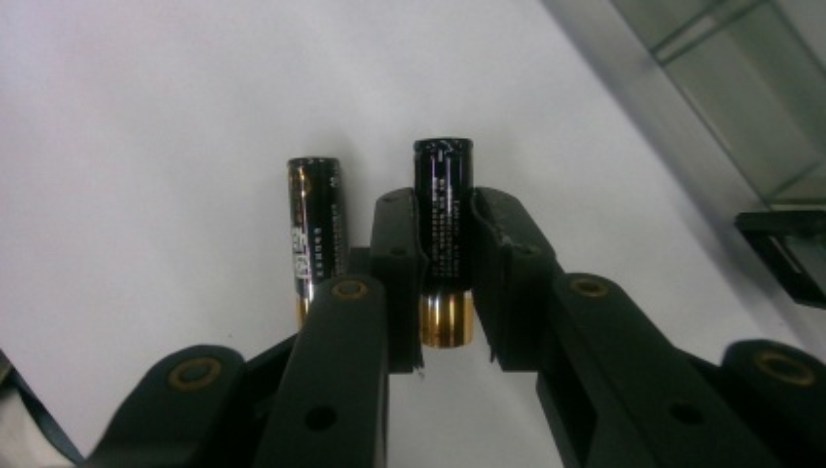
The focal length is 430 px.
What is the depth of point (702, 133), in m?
0.111
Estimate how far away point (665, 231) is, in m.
0.115
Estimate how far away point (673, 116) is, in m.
0.112
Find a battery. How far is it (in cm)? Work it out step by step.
Pixel: (314, 172)
Edge pixels: (293, 240), (346, 236)
Apparent span = √((346 − 293)² + (240 − 236)²) = 53 px
Actual span ≈ 1.4 cm
Distance from the camera = focal length × actual span ÷ apparent span = 430 × 1.4 ÷ 53 = 11.4 cm
